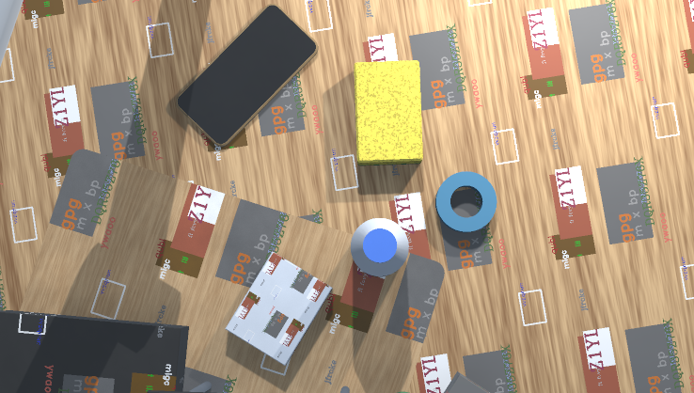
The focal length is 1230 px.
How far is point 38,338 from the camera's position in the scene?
46.48 inches

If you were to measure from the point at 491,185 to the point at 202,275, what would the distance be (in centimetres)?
30.3

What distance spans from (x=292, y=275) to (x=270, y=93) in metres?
0.186

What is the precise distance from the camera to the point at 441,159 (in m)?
1.238

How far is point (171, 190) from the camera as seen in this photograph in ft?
4.072

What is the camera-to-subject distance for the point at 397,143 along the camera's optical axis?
1.204 metres

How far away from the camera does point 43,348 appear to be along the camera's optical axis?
1180 millimetres

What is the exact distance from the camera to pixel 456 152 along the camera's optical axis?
1.238 metres

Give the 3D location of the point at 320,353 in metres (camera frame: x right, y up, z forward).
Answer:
(-0.027, -0.156, 1.227)

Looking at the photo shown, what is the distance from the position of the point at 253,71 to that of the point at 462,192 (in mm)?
243

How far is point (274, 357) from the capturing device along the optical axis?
3.933 ft

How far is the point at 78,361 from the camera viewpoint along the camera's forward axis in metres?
1.178

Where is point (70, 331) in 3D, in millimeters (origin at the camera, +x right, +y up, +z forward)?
(-266, -129, 1180)

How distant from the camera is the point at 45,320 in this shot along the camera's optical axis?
1182 mm

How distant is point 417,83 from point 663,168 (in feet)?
0.868

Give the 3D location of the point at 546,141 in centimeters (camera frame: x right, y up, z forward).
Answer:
(20.2, 5.6, 123.7)
